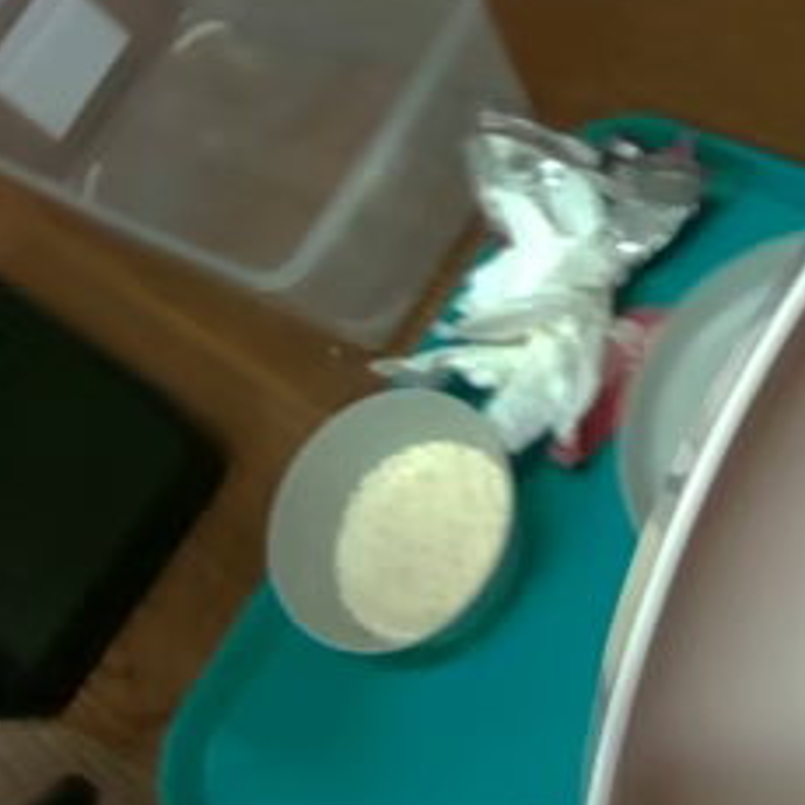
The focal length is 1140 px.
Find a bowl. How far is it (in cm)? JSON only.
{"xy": [404, 418], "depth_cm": 52.7}
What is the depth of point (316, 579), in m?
0.520
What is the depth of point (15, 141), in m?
0.683
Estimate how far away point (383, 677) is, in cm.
52.2
